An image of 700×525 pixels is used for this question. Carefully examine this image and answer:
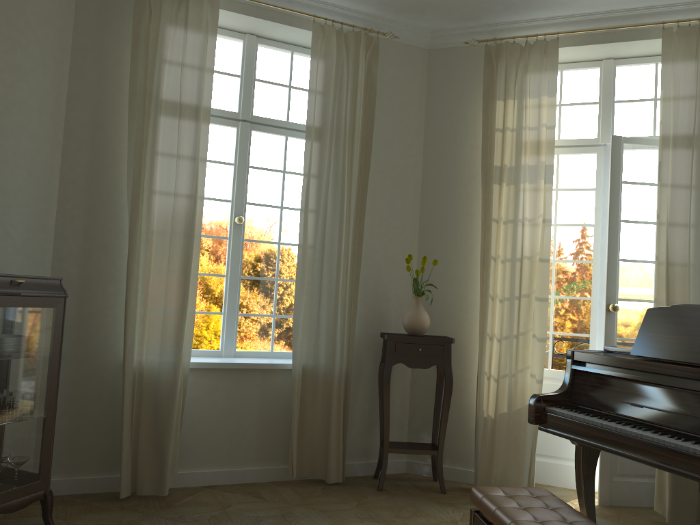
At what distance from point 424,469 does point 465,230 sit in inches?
76.0

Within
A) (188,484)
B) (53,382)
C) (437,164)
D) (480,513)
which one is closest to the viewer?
(480,513)

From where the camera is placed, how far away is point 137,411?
398 cm

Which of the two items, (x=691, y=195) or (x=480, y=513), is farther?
(x=691, y=195)

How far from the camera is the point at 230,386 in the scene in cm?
434

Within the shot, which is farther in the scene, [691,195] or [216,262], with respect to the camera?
[216,262]

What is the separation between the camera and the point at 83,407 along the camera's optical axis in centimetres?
396

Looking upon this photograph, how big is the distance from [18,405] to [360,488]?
93.5 inches

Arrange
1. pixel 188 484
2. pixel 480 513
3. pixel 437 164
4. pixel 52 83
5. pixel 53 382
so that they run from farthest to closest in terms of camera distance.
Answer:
pixel 437 164 → pixel 188 484 → pixel 52 83 → pixel 53 382 → pixel 480 513

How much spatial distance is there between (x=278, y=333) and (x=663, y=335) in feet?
9.24

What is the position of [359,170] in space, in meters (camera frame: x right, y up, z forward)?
(0.08, 0.71, 4.65)

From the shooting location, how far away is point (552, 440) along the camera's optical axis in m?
4.77

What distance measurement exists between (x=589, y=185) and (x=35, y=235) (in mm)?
4040

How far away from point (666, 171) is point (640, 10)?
4.01 ft

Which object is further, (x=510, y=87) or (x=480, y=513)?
(x=510, y=87)

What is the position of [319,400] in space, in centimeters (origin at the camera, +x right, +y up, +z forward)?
(-22, -101, 444)

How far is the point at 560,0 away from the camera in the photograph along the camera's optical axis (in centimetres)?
437

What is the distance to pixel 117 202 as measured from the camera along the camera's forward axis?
408cm

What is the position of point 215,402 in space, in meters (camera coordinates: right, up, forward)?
(-0.95, -0.99, 4.30)

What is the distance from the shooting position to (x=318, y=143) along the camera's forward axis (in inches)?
177

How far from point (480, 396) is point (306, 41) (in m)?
3.10

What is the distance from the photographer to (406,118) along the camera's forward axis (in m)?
4.98

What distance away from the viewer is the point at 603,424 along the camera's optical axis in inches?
114
